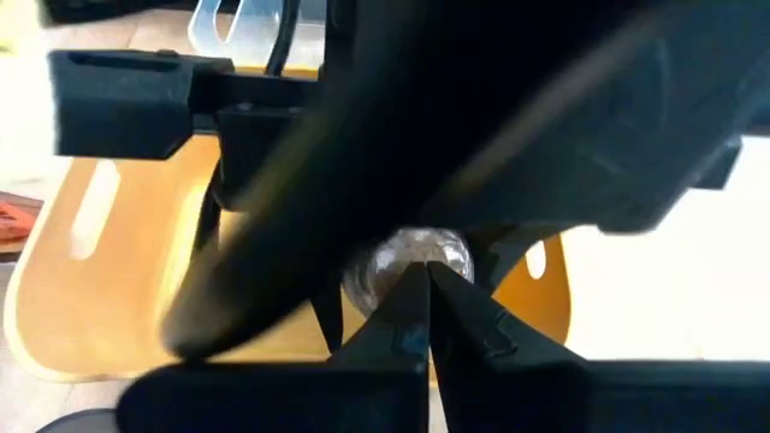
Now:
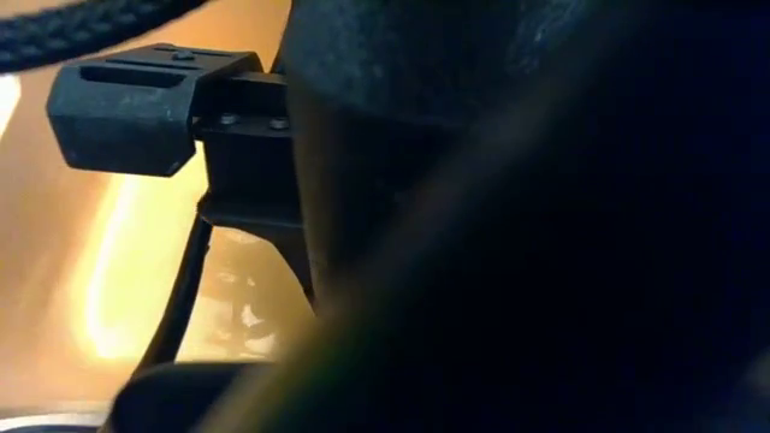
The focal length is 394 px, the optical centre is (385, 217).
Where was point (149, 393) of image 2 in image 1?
on the gripper
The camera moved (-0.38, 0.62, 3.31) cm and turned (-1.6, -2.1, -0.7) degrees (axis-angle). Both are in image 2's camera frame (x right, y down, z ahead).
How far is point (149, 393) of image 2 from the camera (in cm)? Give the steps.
Match in image 1: it moves with the camera, so can't triangulate
Depth ≈ 3.5 cm
